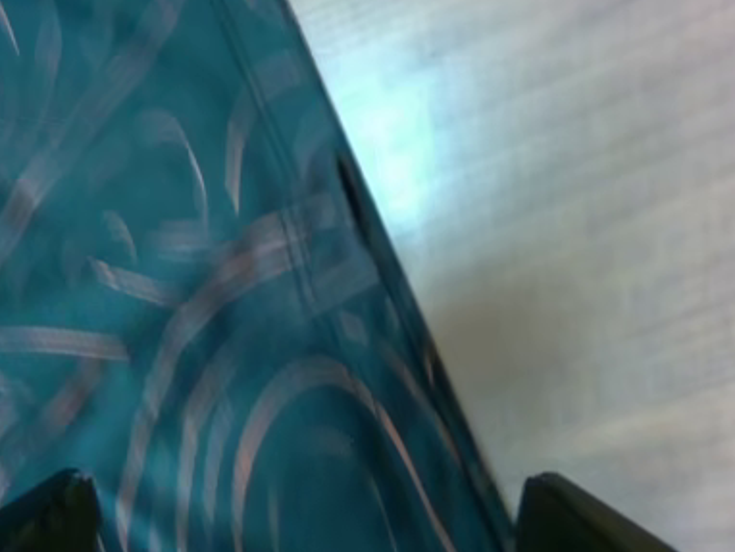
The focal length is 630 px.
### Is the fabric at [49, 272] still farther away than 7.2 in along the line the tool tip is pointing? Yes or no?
No

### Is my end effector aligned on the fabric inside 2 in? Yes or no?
No

